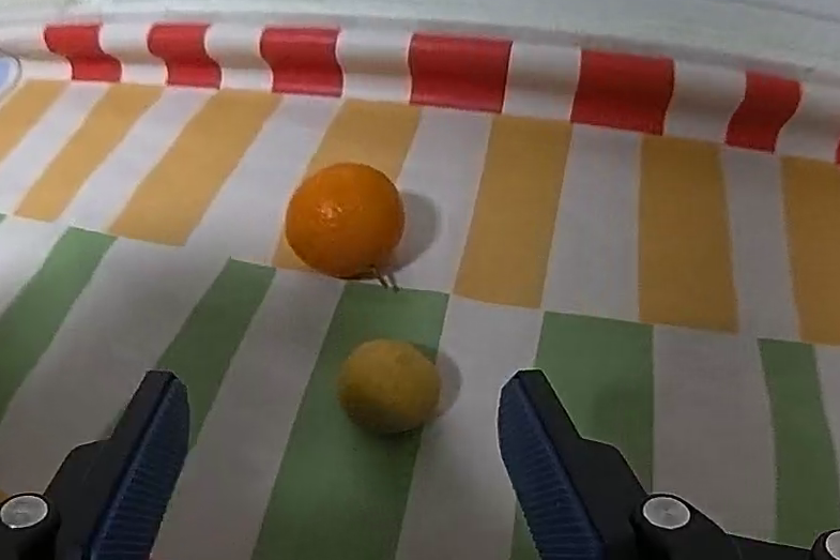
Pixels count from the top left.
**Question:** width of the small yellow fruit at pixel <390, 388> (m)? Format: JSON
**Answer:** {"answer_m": 0.029}

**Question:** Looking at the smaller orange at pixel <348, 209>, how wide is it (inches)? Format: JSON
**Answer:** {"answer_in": 1.6}

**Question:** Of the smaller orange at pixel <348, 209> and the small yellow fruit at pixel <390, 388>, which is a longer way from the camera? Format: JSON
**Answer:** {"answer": "smaller orange"}

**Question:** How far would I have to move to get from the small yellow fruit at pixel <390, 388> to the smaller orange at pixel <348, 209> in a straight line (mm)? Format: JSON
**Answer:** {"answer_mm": 62}

